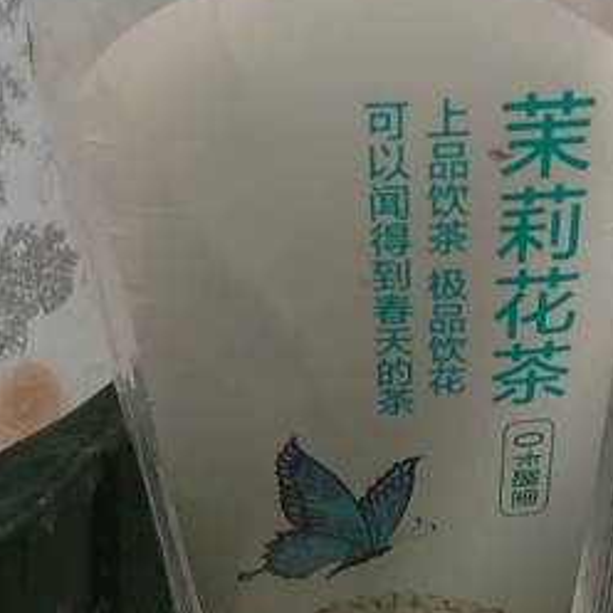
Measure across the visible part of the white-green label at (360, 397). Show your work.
Physical size ≈ 4.9 cm
Edge pixels: (120, 357), (602, 438)
Size in the image = sqrt((602 - 120)^2 + (438 - 357)^2) = 489 px
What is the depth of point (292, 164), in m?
0.082
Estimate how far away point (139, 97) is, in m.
0.081
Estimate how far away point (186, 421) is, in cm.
9.8
